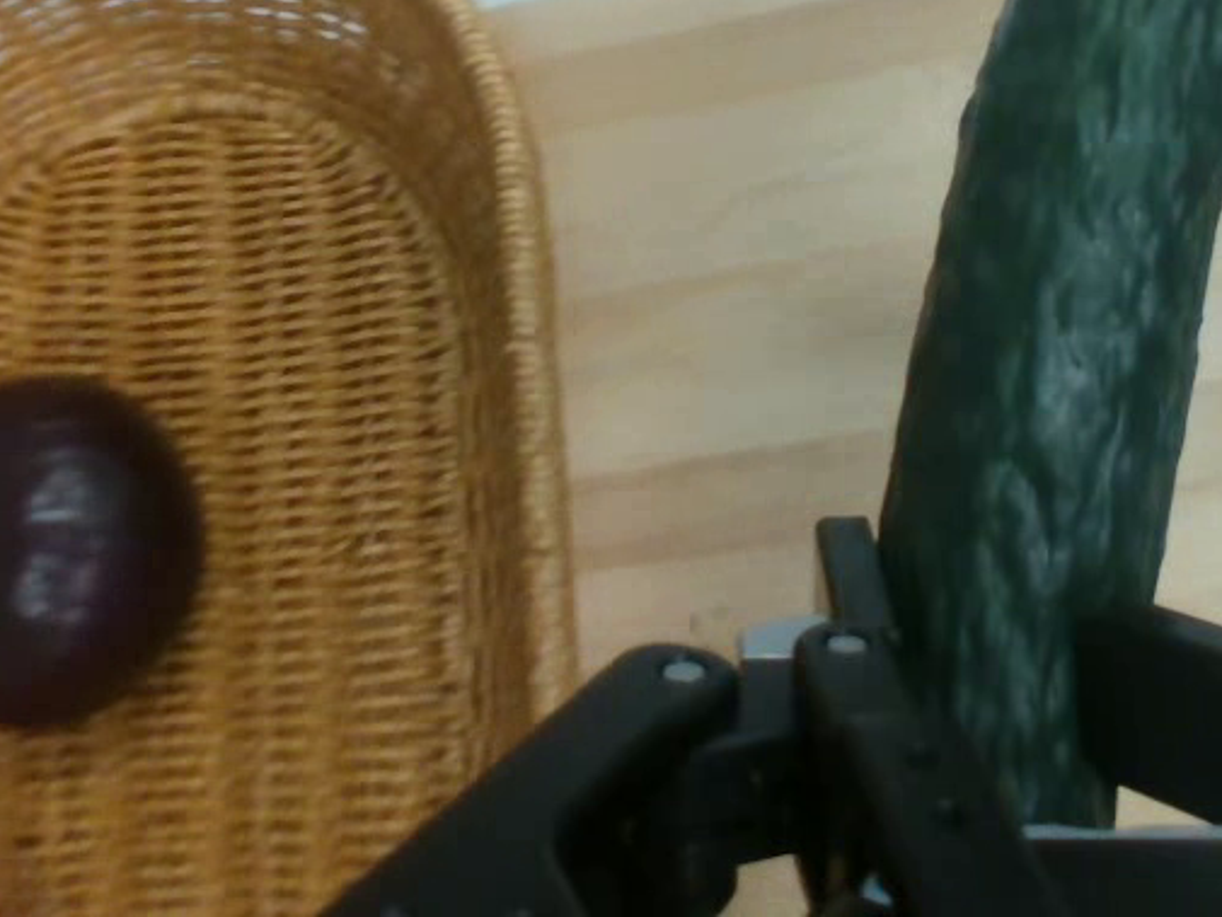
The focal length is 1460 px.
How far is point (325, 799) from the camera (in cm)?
35.3
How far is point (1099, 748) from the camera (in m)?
0.154
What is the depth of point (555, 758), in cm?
11.7
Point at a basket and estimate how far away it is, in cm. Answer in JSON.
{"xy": [296, 189], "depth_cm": 39.9}
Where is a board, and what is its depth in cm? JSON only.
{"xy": [729, 359], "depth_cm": 37.0}
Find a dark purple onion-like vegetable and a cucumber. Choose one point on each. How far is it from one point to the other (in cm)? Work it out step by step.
Dark purple onion-like vegetable: at (64, 545), depth ≈ 32.6 cm
Cucumber: at (1092, 313), depth ≈ 15.9 cm
Offset across the image ≈ 19.2 cm
Depth offset = 32.6 − 15.9 = 16.7 cm
Straight-line distance = √(offset across the image² + depth offset²) = √(19.2² + 16.7²) = 25.4 cm
